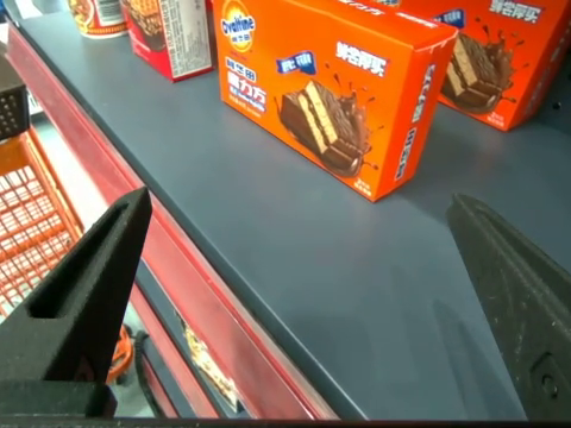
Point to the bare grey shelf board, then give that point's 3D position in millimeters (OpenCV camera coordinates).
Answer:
(288, 239), at (2, 15, 223)

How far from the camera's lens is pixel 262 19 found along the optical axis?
0.239 metres

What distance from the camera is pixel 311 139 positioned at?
0.843ft

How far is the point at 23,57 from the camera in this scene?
0.430 meters

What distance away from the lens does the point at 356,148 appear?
23.0 cm

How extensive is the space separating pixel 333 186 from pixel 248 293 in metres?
0.093

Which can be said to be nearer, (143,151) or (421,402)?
(421,402)

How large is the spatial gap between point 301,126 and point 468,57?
0.471ft

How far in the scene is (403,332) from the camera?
0.183 meters

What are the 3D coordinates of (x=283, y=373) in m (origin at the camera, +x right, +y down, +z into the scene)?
(-0.001, 0.071, 0.173)

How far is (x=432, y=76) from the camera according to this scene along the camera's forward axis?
0.197 m

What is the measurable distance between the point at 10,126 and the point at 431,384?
0.545 meters

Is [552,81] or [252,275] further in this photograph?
[552,81]

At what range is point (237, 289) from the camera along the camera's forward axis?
207mm

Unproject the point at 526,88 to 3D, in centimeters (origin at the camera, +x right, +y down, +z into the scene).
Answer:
(16.7, -8.7, 27.2)

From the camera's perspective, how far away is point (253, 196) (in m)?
0.246

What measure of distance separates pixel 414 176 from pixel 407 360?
127mm

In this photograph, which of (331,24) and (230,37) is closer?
(331,24)
